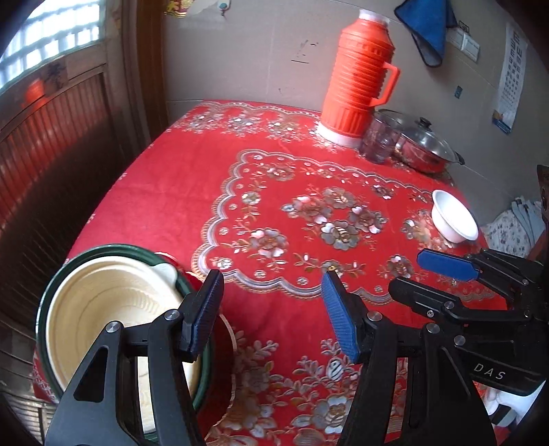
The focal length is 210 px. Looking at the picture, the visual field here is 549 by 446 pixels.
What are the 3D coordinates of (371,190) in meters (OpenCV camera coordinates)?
(0.188, -0.063, 0.364)

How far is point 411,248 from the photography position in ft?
0.942

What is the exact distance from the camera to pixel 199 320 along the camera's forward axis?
0.076 meters

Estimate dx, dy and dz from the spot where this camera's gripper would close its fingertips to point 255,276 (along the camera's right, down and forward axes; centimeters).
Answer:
(-1.9, 2.5, 10.5)

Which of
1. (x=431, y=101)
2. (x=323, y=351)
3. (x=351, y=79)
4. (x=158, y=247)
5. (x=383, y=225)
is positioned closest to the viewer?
(x=323, y=351)

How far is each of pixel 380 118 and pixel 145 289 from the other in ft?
1.850

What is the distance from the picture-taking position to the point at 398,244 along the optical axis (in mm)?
289

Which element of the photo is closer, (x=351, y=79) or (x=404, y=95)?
(x=351, y=79)

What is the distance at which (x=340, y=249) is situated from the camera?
0.894ft

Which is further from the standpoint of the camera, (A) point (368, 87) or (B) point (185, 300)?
(A) point (368, 87)

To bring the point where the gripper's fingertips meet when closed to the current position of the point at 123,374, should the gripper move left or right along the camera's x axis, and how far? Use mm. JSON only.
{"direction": "left", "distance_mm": 52}

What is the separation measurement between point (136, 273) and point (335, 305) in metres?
0.149

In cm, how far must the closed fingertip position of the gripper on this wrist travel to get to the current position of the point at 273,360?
11.0

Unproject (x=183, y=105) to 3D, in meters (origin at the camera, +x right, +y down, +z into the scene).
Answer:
(-0.320, -0.429, 0.625)

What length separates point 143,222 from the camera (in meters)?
0.265

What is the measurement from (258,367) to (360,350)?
0.150 meters

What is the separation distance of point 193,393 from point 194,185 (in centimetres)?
29.2

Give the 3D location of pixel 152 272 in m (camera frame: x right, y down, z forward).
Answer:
(-0.093, 0.037, 0.143)

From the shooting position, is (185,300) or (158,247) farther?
(158,247)

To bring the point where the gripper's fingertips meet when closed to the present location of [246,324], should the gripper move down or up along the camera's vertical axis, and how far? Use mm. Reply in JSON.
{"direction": "down", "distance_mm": 68}

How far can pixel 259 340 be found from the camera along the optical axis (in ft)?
0.624

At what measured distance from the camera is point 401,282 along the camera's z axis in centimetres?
11.2

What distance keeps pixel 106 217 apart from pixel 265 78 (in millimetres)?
576

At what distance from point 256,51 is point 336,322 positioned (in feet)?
2.244

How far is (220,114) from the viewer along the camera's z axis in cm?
51.1

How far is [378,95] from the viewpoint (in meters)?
0.365

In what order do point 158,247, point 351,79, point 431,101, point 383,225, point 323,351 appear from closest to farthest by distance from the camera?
point 323,351, point 158,247, point 383,225, point 351,79, point 431,101
